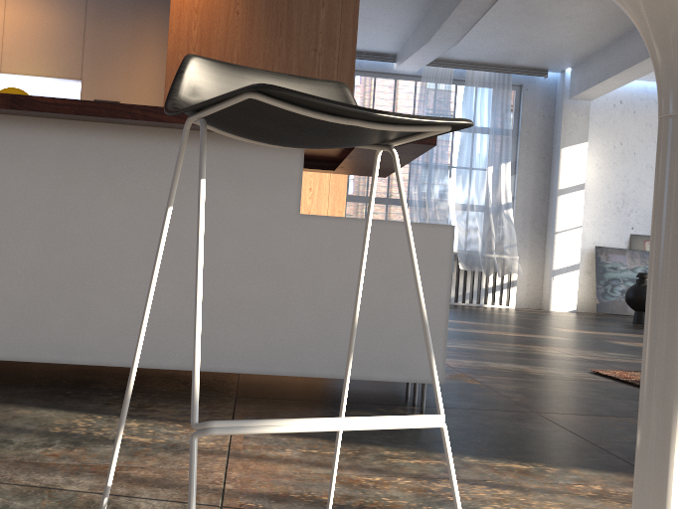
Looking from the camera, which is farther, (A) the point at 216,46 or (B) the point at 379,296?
(A) the point at 216,46

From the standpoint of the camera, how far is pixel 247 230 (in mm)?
2971

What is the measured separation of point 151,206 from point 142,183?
81 millimetres

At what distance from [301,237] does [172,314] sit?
0.50 meters

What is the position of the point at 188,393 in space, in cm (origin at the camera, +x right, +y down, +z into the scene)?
(-54, 50, 315)

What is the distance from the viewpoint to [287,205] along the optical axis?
299cm

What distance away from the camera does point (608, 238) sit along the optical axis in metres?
14.9

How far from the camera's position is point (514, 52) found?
1356cm

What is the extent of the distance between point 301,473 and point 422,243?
1.18 m

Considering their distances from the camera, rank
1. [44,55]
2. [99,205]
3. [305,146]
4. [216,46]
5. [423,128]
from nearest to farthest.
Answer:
[423,128] < [305,146] < [99,205] < [216,46] < [44,55]

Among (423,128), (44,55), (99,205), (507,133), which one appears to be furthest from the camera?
(507,133)

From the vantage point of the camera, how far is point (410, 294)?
302 centimetres

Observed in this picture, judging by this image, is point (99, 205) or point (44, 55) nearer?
point (99, 205)

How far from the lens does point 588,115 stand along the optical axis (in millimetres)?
14499

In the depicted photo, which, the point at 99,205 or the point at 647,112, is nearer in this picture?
the point at 99,205

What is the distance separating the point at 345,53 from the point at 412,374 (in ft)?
8.65

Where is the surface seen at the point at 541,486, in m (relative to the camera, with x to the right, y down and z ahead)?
(0.48, 0.55, 2.08)

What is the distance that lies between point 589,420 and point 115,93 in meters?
3.69

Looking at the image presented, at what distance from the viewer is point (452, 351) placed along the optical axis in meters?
5.59

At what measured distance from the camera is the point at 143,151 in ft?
9.65

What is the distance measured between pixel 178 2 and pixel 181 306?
8.73ft

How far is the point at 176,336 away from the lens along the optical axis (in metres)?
2.95

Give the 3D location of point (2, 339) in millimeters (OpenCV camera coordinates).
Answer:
(-1101, 279, 2892)
